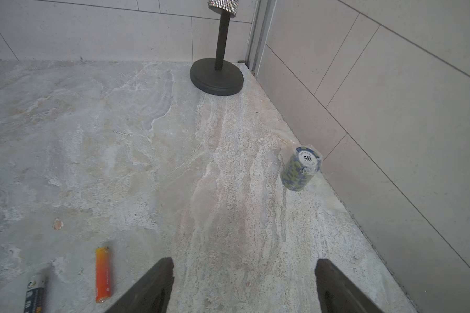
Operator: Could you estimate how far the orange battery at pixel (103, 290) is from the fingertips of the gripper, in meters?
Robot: I'd put it at 0.145 meters.
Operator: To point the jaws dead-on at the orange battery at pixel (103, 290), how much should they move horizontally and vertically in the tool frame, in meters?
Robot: Shift 0.123 meters to the left and 0.072 meters down.
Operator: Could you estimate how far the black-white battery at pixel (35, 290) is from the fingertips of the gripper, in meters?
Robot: I'd put it at 0.185 meters.
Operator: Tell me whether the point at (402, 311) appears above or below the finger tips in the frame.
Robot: The point at (402, 311) appears below the finger tips in the frame.
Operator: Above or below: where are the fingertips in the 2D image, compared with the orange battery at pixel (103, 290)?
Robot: In the 2D image, the fingertips are above the orange battery at pixel (103, 290).
